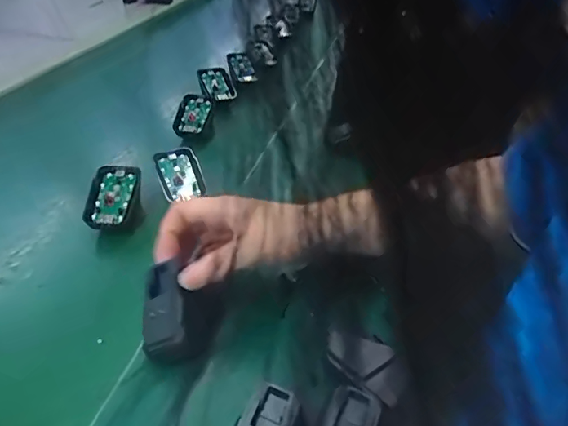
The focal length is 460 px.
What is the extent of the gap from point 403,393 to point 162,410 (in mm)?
159

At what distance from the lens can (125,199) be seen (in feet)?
1.457

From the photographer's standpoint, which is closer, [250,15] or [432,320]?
[432,320]

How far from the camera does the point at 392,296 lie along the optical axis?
0.390m

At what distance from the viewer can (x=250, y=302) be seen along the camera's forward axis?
15.21 inches

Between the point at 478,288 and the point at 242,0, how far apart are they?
127.1cm

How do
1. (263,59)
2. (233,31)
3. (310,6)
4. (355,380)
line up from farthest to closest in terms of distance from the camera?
1. (233,31)
2. (310,6)
3. (263,59)
4. (355,380)

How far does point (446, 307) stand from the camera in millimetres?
379

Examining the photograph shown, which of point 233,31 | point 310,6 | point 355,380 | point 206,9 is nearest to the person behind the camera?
point 355,380

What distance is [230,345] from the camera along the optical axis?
1.185 feet

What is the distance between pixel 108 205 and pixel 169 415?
215 millimetres

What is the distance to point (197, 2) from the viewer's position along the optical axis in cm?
114.7

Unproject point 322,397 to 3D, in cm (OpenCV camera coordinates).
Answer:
(2.7, 12.7, 31.9)

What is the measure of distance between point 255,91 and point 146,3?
0.608m

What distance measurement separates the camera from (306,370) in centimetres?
35.6

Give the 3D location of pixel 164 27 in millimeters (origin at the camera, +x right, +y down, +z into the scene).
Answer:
(-266, -414, 1029)

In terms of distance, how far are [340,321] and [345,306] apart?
15 mm

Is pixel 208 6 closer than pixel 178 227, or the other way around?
pixel 178 227

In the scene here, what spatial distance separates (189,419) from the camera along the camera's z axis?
318 mm

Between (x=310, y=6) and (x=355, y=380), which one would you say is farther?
(x=310, y=6)

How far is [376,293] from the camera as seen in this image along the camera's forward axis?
1.295 feet

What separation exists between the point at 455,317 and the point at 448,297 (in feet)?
0.059

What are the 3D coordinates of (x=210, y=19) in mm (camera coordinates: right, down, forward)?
(-195, -514, 1230)
